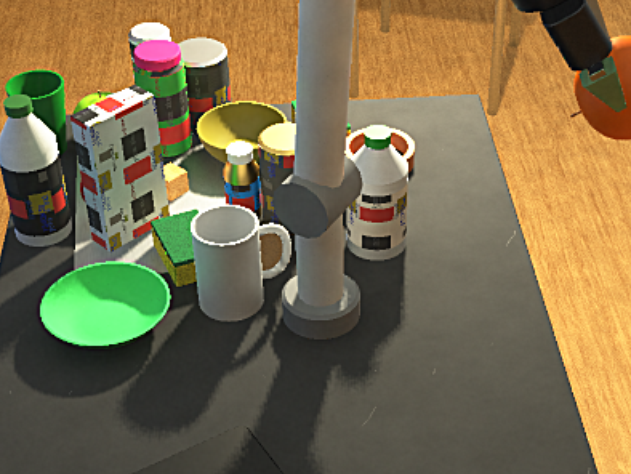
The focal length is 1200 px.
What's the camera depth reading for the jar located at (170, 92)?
151 cm
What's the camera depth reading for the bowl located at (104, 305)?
134 cm
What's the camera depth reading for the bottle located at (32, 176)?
138 cm
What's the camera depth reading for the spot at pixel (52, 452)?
117 cm
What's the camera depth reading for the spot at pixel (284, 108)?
167 cm
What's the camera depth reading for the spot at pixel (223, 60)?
157 cm
